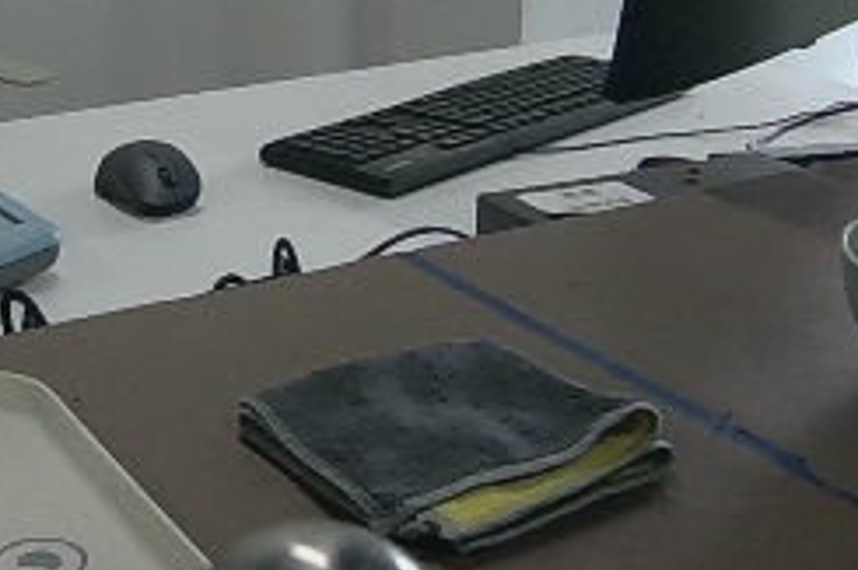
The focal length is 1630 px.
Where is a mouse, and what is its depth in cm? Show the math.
Location: (148, 176)
Edge pixels: (96, 178), (197, 178)
Size in pixels = 197 − 96 = 101 px
Real size ≈ 8.0 cm
Depth = focal length × real size ÷ size in pixels = 1630 × 8.0 ÷ 101 = 129.1 cm
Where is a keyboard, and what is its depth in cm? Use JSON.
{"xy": [383, 152], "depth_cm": 132.5}
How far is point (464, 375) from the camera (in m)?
0.657
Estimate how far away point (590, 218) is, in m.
0.888
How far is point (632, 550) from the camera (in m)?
0.553
